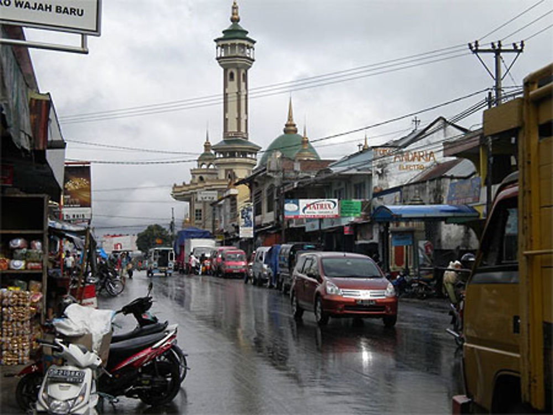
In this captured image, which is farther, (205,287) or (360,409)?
(205,287)

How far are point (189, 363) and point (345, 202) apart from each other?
29.7 m

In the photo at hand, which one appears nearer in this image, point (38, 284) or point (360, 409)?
point (360, 409)

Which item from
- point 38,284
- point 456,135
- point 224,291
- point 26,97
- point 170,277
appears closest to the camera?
point 26,97

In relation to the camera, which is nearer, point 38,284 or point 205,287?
point 38,284

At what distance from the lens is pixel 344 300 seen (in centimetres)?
1691

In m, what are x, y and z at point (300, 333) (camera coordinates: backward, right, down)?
(-16.45, 0.50, 2.70)

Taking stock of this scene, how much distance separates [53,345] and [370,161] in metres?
38.1

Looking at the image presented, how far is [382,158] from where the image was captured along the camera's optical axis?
44.6 m

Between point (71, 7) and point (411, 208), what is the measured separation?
23.1m

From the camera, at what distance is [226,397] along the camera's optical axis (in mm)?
9453

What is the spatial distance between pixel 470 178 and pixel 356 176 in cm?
1672

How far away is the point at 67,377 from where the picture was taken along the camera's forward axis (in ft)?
24.3

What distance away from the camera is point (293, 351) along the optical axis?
13484mm

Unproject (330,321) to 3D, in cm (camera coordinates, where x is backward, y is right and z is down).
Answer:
(-1916, 136, 284)

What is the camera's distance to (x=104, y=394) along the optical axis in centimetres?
841

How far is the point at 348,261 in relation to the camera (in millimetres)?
18625

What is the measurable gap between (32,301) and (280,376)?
4380 millimetres

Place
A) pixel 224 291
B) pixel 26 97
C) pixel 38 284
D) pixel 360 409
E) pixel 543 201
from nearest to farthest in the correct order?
pixel 543 201
pixel 360 409
pixel 26 97
pixel 38 284
pixel 224 291

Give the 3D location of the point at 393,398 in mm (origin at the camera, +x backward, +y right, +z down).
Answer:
(-9312, 1415, 2309)

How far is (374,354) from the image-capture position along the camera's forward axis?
13227mm

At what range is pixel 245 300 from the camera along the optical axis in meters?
28.0

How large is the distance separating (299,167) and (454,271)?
61.6 m
